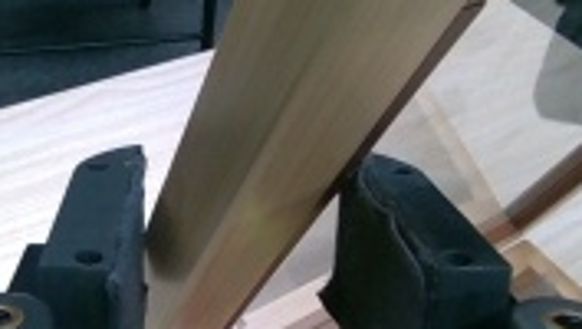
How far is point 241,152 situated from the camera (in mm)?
84

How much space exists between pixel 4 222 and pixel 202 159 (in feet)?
1.040

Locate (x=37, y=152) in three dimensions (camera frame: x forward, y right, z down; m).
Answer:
(0.412, -0.152, -0.007)

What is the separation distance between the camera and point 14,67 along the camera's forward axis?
55.01 inches

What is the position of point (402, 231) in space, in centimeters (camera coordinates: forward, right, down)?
(8.9, 1.3, 0.8)

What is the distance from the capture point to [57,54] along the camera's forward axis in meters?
1.456

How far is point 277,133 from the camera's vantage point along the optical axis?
0.258 feet

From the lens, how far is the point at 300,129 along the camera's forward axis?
0.080 metres

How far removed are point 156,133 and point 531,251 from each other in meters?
0.228

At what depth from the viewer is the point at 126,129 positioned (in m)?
0.443

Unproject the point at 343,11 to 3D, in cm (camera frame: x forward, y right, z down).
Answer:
(6.5, 0.4, -1.4)

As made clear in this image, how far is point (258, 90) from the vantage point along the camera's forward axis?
0.256ft

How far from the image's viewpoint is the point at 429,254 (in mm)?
84

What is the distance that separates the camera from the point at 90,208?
0.087 meters

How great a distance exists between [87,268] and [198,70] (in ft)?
1.434
